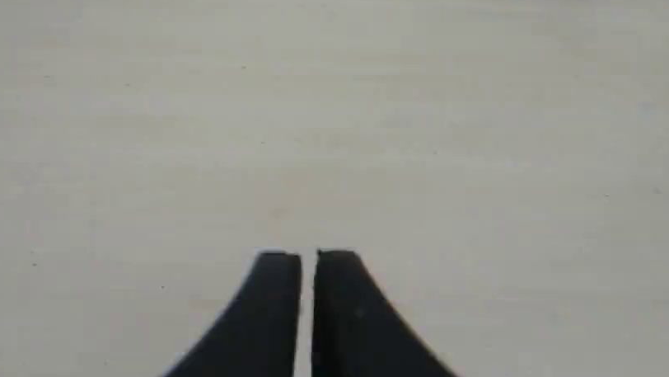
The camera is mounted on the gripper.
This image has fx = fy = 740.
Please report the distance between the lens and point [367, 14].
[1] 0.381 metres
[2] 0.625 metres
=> 2
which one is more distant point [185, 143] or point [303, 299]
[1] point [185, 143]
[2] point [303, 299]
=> 1
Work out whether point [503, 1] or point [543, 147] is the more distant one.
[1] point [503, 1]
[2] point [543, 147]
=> 1
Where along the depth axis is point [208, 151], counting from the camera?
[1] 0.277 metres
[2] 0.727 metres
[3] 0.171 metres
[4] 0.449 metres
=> 4
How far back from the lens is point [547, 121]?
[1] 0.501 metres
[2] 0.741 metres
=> 1
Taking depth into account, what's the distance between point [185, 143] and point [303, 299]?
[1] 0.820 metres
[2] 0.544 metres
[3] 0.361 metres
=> 3
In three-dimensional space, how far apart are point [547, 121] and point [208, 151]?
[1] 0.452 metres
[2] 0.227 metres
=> 2
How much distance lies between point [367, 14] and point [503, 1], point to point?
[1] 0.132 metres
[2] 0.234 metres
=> 1
